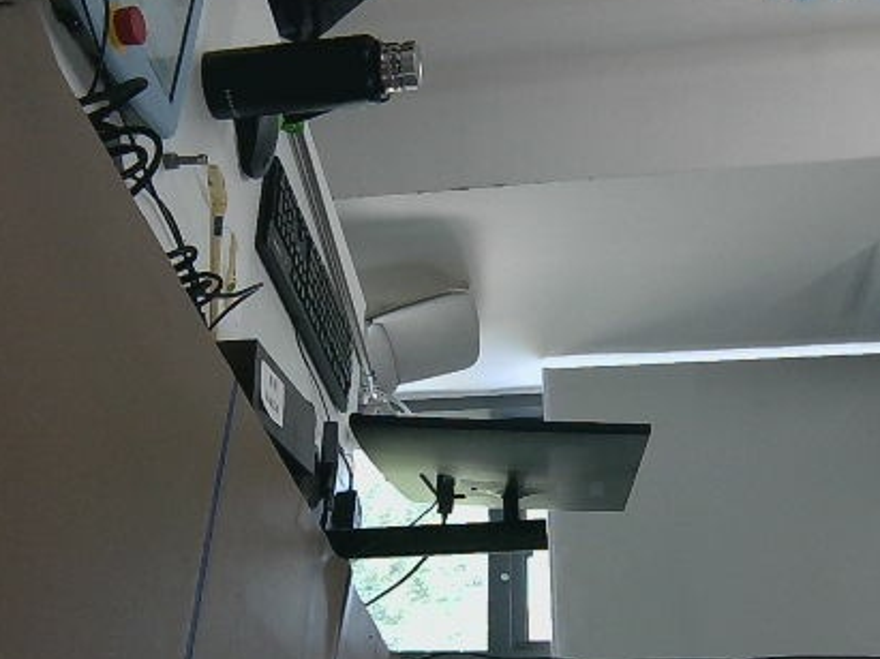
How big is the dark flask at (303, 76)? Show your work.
Real size ≈ 22.5 cm
Endpoints: (205, 88), (418, 64)
Apparent size = √((418 - 205)² + (88 - 64)²) = 214 px
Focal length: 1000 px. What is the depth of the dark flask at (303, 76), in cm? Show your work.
Distance from the camera = focal length × real size / apparent size = 1000 × 22.5 / 214 = 105.1 cm
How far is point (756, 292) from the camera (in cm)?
264.8
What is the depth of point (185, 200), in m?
0.980
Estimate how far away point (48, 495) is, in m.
0.514
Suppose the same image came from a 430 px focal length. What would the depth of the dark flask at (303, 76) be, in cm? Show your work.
Distance from the camera = focal length × real size / apparent size = 430 × 22.5 / 214 = 45.2 cm
